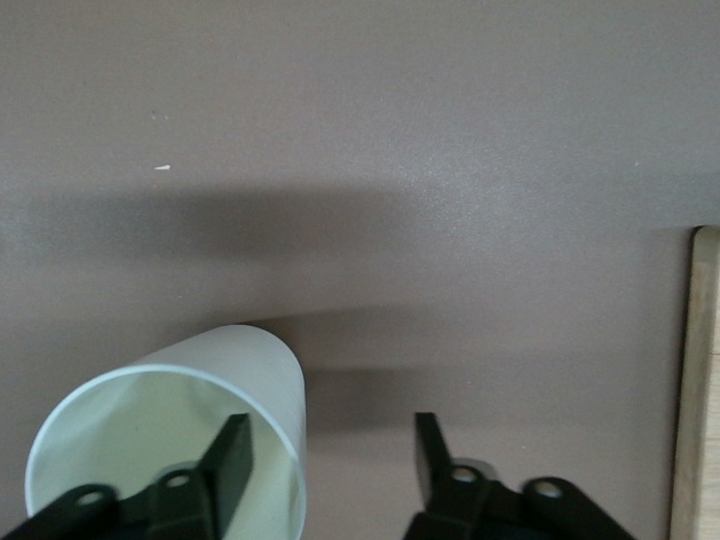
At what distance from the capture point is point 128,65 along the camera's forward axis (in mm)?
181

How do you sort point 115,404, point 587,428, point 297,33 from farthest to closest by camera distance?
1. point 587,428
2. point 297,33
3. point 115,404

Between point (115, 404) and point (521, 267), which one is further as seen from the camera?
point (521, 267)

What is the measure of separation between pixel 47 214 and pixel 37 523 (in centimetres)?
13.7

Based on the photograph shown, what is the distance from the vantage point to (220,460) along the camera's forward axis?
12.5cm

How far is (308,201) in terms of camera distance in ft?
0.617

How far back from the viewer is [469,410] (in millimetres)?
200

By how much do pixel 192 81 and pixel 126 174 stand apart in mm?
48

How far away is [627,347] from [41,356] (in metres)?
0.262

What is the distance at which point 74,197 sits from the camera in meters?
0.188

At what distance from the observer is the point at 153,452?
0.547 ft

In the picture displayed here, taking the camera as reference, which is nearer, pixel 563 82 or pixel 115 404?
pixel 115 404

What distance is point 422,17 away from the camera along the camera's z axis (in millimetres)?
179

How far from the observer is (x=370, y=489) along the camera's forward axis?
20.5 cm

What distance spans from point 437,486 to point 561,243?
0.407 ft

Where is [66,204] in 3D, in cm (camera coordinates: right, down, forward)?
(-12.5, -2.8, 18.8)

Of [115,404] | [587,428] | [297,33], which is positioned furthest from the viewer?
[587,428]

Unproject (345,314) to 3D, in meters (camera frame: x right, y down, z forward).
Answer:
(-0.006, 0.019, 0.194)

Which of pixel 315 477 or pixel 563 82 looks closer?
pixel 563 82

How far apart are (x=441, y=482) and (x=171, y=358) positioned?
0.260 ft

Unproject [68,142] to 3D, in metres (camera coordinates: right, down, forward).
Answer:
(-0.123, -0.054, 0.185)

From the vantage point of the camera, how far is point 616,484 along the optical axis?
20.4cm

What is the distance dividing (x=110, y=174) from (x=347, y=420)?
14.8cm
